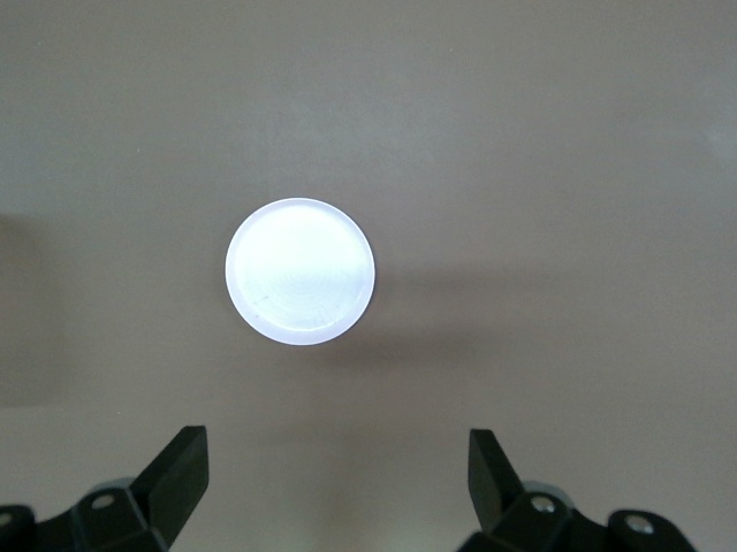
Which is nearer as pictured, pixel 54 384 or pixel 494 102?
pixel 494 102

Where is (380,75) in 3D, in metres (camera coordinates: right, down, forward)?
(0.011, -0.240, 0.525)

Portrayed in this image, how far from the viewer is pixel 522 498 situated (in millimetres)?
106

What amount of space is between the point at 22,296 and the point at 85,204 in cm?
15.1

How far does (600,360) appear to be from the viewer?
1.889ft

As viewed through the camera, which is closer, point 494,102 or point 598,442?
point 494,102

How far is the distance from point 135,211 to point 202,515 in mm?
425

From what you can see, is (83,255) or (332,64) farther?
(83,255)

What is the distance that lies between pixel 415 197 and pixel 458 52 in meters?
0.176

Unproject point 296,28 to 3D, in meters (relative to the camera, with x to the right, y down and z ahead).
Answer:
(-0.088, -0.292, 0.517)

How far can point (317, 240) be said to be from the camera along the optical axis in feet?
1.803

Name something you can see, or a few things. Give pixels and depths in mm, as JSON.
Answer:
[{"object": "white plate", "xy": [301, 271], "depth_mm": 556}]

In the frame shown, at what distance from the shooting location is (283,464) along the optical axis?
0.603 m

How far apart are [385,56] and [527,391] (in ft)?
1.495

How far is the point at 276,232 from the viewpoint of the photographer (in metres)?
0.548

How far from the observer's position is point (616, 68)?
52.2cm

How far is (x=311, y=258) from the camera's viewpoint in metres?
0.553

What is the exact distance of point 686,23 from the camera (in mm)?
513
